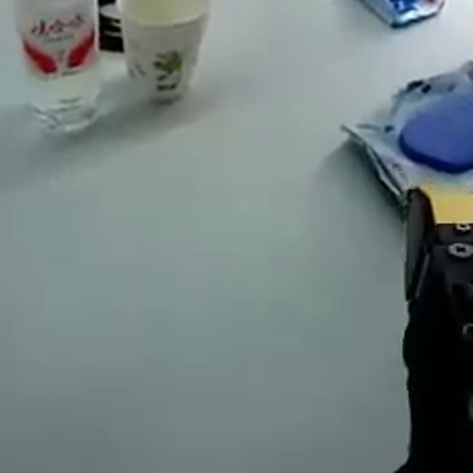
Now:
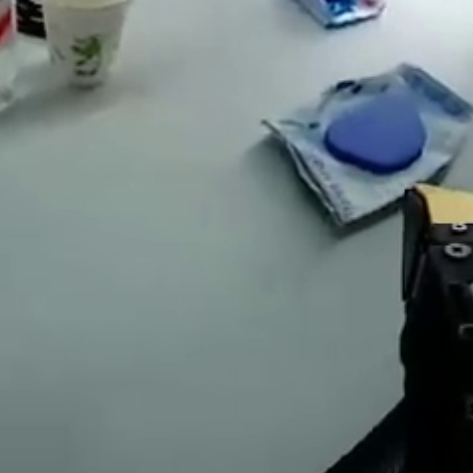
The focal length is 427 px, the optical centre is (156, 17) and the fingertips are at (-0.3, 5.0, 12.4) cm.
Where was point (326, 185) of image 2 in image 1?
[405, 188]
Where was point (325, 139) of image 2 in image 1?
[400, 142]
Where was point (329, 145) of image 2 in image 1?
[404, 148]
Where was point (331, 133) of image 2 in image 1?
[405, 135]
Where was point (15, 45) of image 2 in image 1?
[98, 64]
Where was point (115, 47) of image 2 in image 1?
[194, 61]
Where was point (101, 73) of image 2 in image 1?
[181, 87]
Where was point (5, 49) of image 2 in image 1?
[88, 69]
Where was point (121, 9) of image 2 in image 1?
[199, 24]
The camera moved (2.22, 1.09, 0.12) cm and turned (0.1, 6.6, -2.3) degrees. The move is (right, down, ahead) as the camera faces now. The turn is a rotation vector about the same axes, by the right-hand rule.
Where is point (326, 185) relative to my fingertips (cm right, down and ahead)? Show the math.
Match in image 1: (405, 188)
Lens distortion: too large to triangulate
Depth by eye ≈ 26.0 cm
Right of the camera ≈ 11.6 cm
Down from the camera ≈ 11.5 cm
From the fingertips = (right, down, depth) - fingertips = (11.6, 11.5, 26.0) - (-0.3, 5.0, 12.4) = (11.9, 6.5, 13.6) cm
If I closed now, would that point be between the fingertips? no
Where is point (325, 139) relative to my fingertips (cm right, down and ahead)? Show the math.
Match in image 1: (400, 142)
Lens distortion: too large to triangulate
Depth by eye ≈ 31.2 cm
Right of the camera ≈ 13.4 cm
Down from the camera ≈ 9.8 cm
From the fingertips = (right, down, depth) - fingertips = (13.4, 9.8, 31.2) - (-0.3, 5.0, 12.4) = (13.7, 4.8, 18.8) cm
If I closed now, would that point be between the fingertips? no
